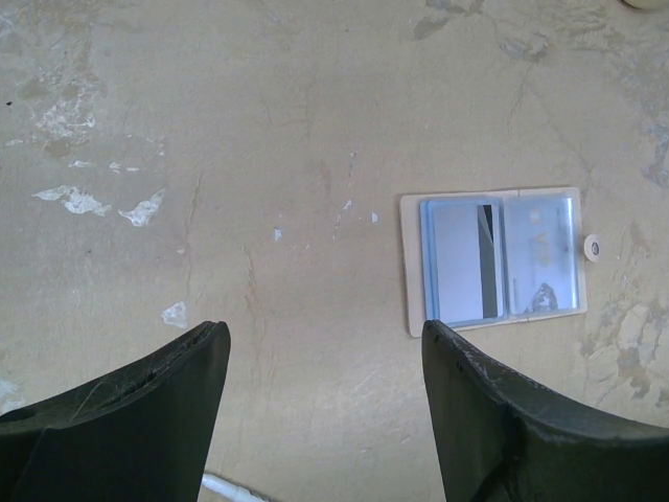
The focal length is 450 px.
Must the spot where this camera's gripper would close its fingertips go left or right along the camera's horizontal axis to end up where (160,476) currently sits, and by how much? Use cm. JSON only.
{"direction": "left", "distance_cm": 3.3}

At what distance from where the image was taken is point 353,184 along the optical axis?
12.74 inches

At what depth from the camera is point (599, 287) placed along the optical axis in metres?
0.374

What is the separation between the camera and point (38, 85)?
0.910 feet

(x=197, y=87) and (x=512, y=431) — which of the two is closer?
(x=512, y=431)

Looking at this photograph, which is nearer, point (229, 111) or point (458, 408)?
point (458, 408)

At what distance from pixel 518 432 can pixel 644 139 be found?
423 millimetres

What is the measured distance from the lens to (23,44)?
0.905 feet

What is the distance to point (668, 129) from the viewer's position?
1.292 ft

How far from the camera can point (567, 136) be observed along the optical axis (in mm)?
368

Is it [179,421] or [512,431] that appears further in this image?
[179,421]

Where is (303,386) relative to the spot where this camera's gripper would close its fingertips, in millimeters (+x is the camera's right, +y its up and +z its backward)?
(-18, -68, -165)

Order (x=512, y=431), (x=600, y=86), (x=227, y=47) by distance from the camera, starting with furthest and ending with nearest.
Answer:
(x=600, y=86), (x=227, y=47), (x=512, y=431)

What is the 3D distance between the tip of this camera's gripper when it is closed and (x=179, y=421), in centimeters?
5.7

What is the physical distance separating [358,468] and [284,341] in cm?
10.8

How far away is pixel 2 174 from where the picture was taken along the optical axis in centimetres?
27.2

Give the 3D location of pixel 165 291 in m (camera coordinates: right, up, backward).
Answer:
(-0.109, -0.026, -0.293)

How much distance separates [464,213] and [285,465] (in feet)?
0.733

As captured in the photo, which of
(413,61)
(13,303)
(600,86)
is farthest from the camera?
(600,86)

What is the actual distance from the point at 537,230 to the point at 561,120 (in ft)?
0.316

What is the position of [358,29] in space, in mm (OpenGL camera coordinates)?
(17, 161, -327)

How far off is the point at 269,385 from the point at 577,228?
27.7cm

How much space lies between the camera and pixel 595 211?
373 mm

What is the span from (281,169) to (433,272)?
133mm

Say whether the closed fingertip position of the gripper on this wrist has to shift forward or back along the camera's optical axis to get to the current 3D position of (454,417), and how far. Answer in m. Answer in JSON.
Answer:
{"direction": "back", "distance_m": 0.043}

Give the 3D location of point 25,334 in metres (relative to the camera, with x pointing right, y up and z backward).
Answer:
(-0.187, -0.050, -0.274)

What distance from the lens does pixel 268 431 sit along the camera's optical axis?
0.307 meters
